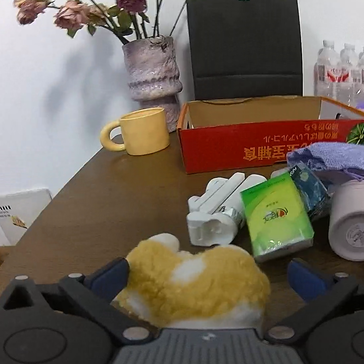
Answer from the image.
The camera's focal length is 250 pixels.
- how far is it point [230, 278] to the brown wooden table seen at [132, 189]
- Approximately 262mm
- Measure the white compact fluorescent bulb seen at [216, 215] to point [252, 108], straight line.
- Approximately 388mm
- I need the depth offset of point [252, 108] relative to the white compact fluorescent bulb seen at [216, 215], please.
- Approximately 312mm
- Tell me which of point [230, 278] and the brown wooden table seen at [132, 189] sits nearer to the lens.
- Point [230, 278]
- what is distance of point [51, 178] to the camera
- Approximately 811mm
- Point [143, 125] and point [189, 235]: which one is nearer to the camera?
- Point [189, 235]
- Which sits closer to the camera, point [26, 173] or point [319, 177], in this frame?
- Point [319, 177]
